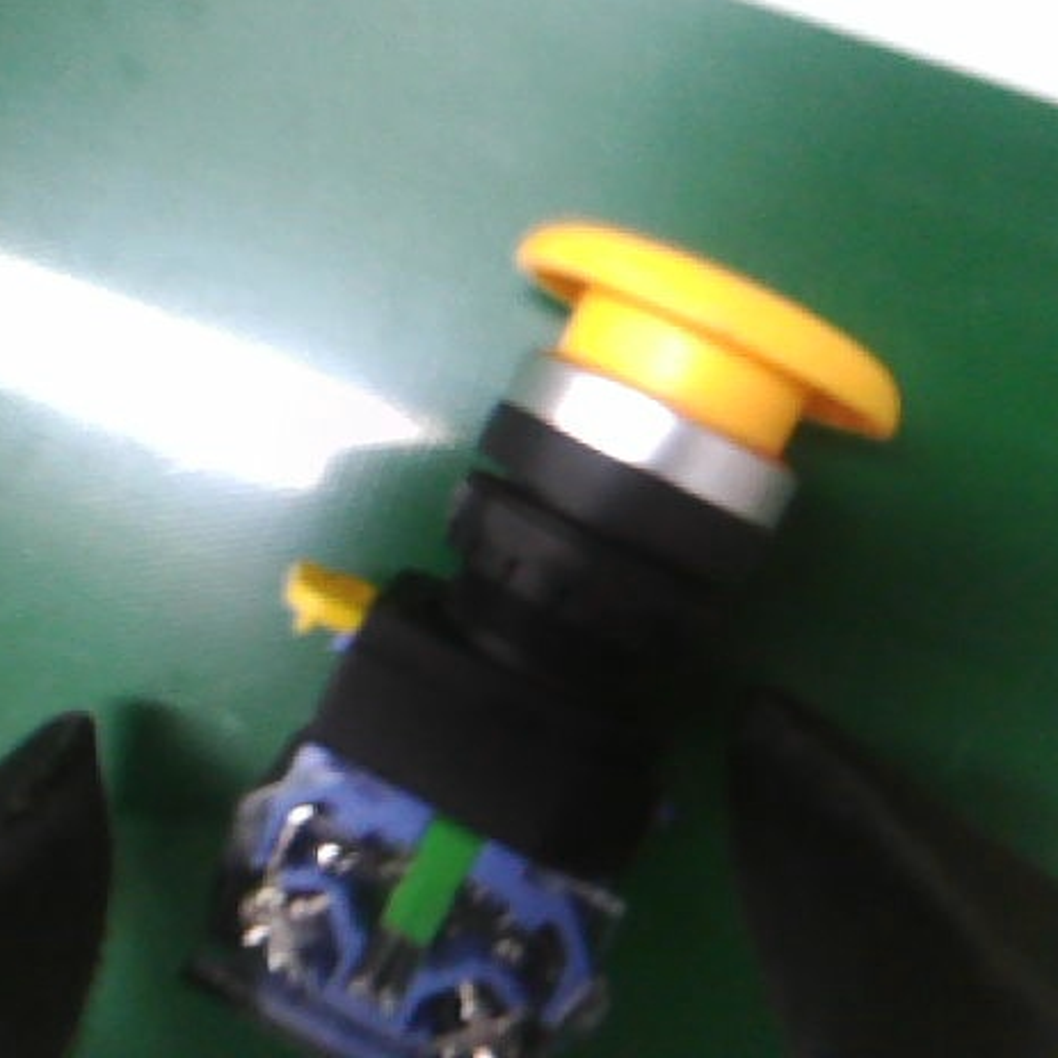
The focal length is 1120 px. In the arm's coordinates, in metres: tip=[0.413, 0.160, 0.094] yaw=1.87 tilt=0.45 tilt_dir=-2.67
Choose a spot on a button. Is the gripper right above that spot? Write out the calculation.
Button: at (604, 622)
Spot straight below the gripper: (433, 789)
Error right in the picture ≈ 0.016 m
Error up in the picture ≈ 0.018 m
Picture right, in the arm's axes = (cos(yaw), sin(yaw)) = (cos(1.87), sin(1.87)) = (-0.295, 0.956)
Picture up, in the arm's axes = (-sin(yaw), cos(yaw)) = (-0.956, -0.295)
Move = error right × picture right + error up × picture up = 0.016 × (-0.295, 0.956) + 0.018 × (-0.956, -0.295) = (-0.022, 0.010) m
Target = tip + move = (0.413, 0.160) + (-0.022, 0.010) = (0.391, 0.170) m
Distance to move = √((-0.022)² + 0.010²) = 0.024 m
Lined up (within 0.02 m)? 0.024 ≥ 0.02, so no
